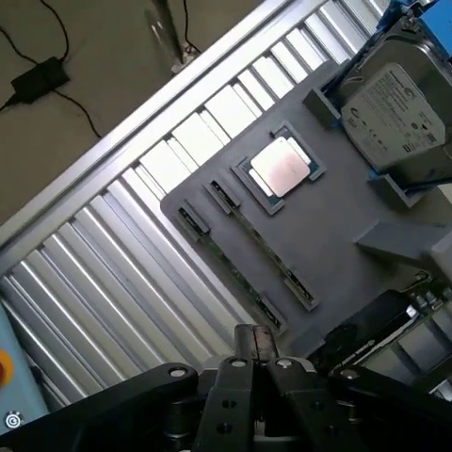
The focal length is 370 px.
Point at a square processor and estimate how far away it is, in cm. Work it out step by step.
Pixel: (281, 167)
Endpoints: (259, 184), (301, 149)
Size in the image = √((301 - 259)² + (184 - 149)²) = 55 px
Real size ≈ 4.9 cm
Depth = focal length · real size / size in the image = 370 · 4.9 / 55 = 33.0 cm
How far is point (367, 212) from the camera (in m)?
0.338
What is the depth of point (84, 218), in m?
0.349
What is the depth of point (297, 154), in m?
0.322
